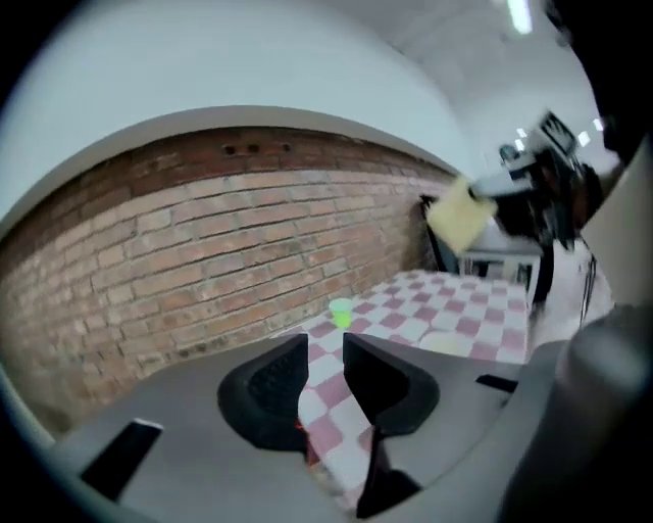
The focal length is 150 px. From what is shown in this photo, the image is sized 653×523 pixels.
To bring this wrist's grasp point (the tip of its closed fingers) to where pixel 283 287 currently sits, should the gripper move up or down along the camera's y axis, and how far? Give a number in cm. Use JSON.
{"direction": "down", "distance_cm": 4.2}

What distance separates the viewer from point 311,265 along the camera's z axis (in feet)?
1.856

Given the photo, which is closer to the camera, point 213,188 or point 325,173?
point 213,188

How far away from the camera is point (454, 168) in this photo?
3.629 feet

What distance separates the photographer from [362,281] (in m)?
0.704

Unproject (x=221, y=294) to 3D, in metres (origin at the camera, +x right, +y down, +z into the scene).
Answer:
(-0.322, 0.107, 0.414)

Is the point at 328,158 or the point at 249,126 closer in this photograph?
the point at 249,126

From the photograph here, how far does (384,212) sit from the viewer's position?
0.760m

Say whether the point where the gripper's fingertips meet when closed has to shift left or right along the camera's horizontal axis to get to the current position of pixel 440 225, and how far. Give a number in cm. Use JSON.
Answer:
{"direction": "right", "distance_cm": 13.8}

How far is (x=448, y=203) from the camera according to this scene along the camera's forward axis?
165mm

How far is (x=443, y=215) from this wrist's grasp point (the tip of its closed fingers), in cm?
18.8

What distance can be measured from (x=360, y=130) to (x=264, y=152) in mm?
399

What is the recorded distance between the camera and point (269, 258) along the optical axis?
48.6 cm

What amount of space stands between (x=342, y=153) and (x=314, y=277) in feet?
1.808

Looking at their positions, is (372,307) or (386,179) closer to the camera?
(372,307)

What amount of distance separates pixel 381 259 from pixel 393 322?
369 mm

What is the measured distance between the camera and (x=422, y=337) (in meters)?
0.363

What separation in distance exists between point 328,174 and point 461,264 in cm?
127.0

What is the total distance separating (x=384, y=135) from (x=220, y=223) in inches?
30.06

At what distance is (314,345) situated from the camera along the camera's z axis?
1.392 feet

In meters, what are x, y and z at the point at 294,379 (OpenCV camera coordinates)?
(-0.021, 0.077, 0.084)

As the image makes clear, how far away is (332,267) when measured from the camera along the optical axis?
2.009 feet

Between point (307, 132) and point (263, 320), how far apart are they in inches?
28.89

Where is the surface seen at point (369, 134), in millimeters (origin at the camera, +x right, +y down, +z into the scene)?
(187, -553, 559)

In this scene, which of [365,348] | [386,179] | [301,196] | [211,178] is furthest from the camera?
[386,179]

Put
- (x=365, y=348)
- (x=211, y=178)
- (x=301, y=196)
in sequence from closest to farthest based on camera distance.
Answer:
(x=365, y=348) < (x=211, y=178) < (x=301, y=196)

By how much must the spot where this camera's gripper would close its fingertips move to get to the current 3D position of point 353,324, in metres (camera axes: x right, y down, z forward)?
(0.081, 0.165, 0.386)
